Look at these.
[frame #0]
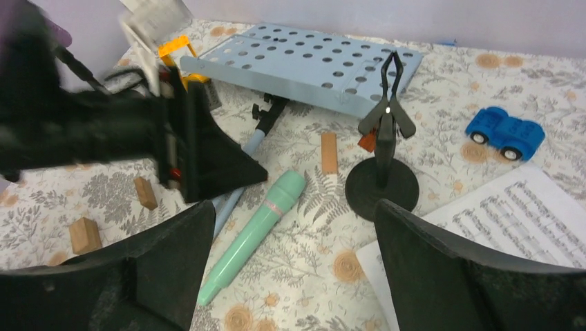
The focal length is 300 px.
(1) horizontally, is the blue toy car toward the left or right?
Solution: Right.
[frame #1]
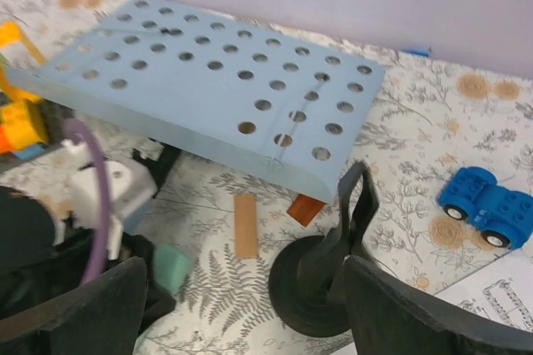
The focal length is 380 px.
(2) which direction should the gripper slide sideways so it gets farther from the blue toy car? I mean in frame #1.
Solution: Left.
